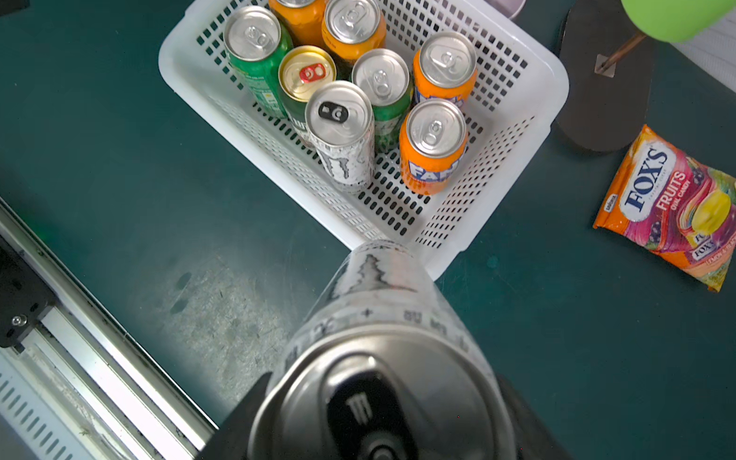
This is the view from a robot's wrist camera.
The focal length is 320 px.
- Estimate how far from the lens the spot at (238, 233) is.
- approx. 403 millimeters
- Estimate how far from the lens the tall silver can seen at (371, 309) is.
- approx. 71 millimeters
- Estimate how far from the lens the spot at (128, 235) is.
- approx. 407 millimeters
